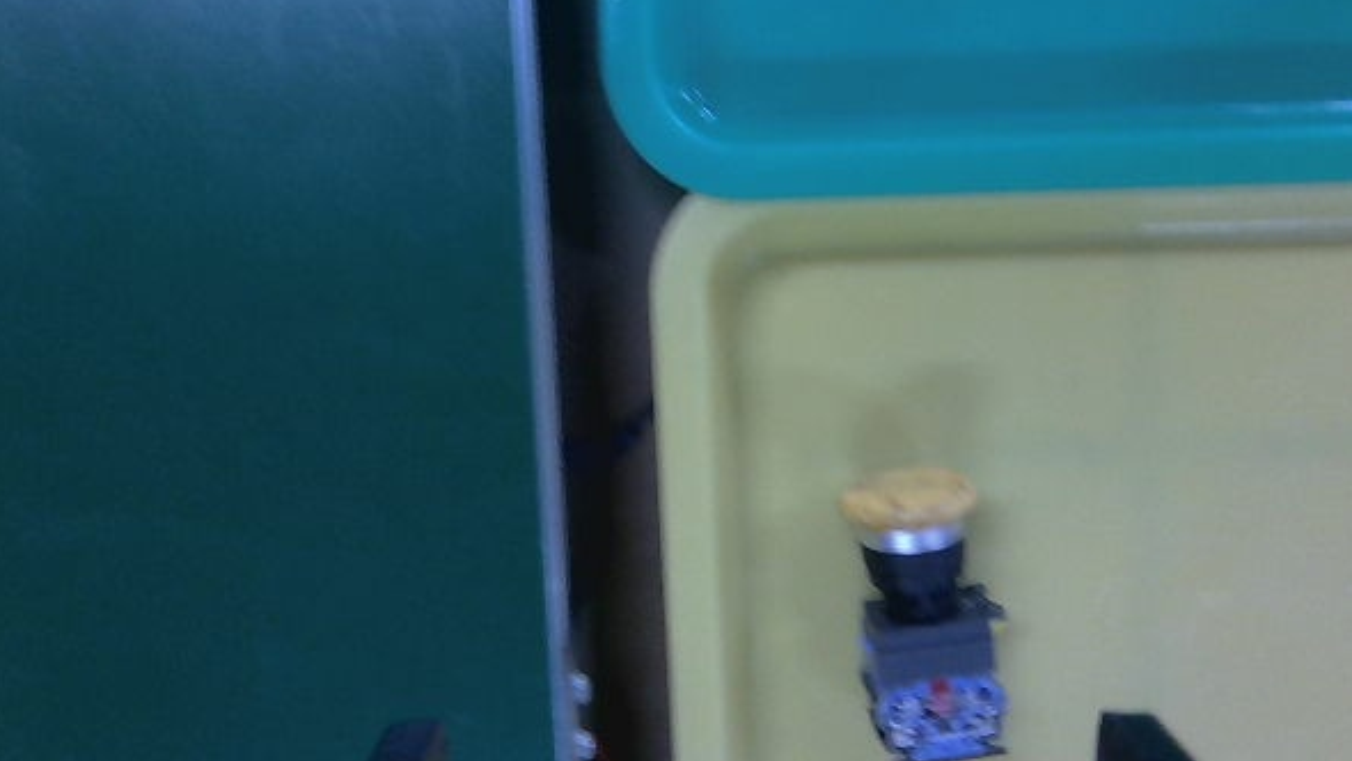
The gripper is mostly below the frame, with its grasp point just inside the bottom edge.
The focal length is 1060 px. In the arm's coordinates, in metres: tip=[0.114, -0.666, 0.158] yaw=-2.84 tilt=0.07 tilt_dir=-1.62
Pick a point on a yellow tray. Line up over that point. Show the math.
Yellow tray: pixel (1169, 381)
Spot straight below the gripper: (723, 556)
Gap right in the picture ≈ 0.133 m
Gap up in the picture ≈ 0.046 m
Picture right, in the arm's axes = (cos(yaw), sin(yaw)) = (cos(-2.84), sin(-2.84)) = (-0.955, -0.297)
Picture up, in the arm's axes = (-sin(yaw), cos(yaw)) = (0.297, -0.955)
Move = gap right * picture right + gap up * picture up = 0.133 * (-0.955, -0.297) + 0.046 * (0.297, -0.955) = (-0.113, -0.083) m
Target = tip + move = (0.114, -0.666) + (-0.113, -0.083) = (0.001, -0.749) m
Distance to move = sqrt((-0.113)^2 + (-0.083)^2) = 0.140 m
Lined up before the move (within 0.02 m)? 0.140 >= 0.02, so no
